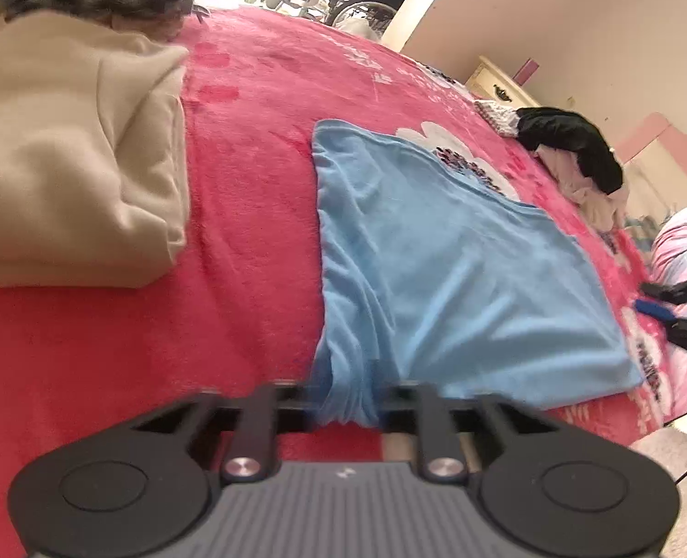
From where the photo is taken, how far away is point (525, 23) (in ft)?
4.268

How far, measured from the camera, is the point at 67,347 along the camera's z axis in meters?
0.124

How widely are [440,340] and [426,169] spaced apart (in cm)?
19.9

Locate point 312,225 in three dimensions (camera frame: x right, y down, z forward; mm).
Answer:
(-22, -38, 242)

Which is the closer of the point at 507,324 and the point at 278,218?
the point at 278,218

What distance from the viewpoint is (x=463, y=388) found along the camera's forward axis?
0.735ft

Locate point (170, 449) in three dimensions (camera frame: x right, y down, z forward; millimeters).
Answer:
(-37, 36, 60)

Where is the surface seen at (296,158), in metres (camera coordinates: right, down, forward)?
(-0.040, -0.101, 0.276)

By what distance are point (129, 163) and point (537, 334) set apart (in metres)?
0.348

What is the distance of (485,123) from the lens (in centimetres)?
66.6

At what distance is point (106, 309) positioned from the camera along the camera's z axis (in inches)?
5.65

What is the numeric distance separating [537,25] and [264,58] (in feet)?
6.191

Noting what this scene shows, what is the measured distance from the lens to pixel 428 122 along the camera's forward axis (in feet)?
1.555

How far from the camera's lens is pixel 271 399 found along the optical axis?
0.292 ft

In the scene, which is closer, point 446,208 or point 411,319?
point 411,319

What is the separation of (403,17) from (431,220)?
1.827m

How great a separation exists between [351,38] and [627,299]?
80.2cm

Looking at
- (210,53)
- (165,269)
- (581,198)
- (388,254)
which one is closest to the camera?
(165,269)

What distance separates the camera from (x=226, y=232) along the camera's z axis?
0.205 m

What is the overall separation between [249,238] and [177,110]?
99 mm

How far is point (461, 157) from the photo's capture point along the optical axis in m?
0.454

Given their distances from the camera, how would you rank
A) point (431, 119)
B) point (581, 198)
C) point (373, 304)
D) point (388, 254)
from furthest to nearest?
point (581, 198), point (431, 119), point (388, 254), point (373, 304)

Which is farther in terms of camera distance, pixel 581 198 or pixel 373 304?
pixel 581 198
